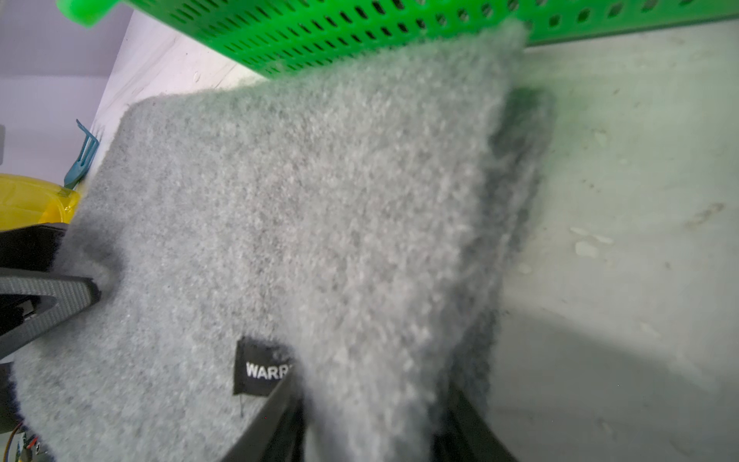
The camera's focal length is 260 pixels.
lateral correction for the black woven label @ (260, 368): left
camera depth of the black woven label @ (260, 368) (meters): 0.10
